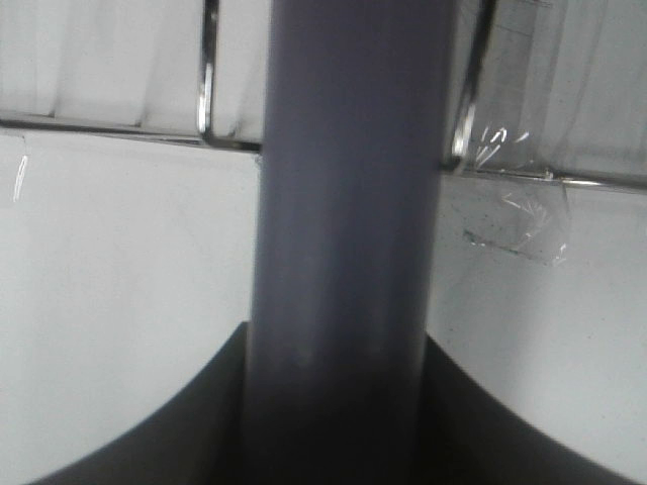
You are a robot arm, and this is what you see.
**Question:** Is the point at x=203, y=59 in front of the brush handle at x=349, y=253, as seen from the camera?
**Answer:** no

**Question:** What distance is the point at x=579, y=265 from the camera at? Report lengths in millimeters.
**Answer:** around 168 millimeters

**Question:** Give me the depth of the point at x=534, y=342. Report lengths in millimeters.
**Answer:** around 177 millimeters

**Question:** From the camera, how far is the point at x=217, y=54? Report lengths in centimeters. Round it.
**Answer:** around 18 centimeters

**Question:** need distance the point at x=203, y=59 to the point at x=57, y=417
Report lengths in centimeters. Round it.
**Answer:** around 17 centimeters

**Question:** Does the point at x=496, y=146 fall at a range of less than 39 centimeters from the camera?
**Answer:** yes

